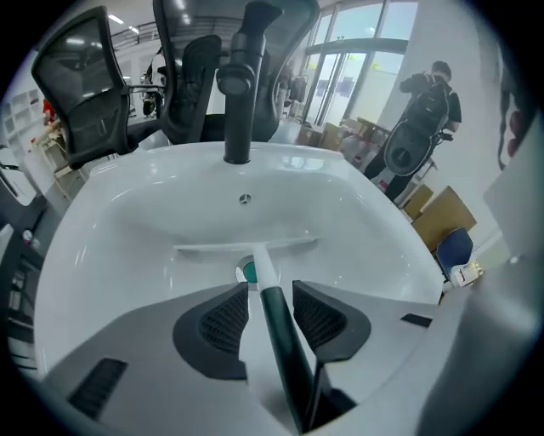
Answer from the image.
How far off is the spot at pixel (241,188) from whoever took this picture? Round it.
18 cm
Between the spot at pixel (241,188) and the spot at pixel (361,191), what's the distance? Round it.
23 cm
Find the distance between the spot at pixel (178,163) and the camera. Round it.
17 cm
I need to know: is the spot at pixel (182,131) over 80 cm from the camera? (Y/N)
N
